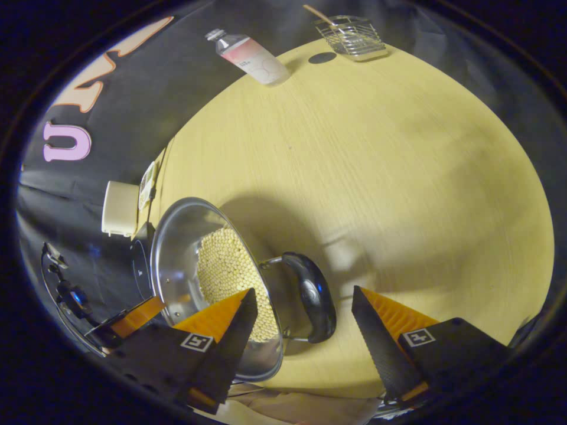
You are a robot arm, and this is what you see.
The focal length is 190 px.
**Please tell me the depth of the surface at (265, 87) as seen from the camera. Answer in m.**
I'd estimate 0.301 m.

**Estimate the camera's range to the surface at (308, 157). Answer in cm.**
Approximately 21.7 cm.

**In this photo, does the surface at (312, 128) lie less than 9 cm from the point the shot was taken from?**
No

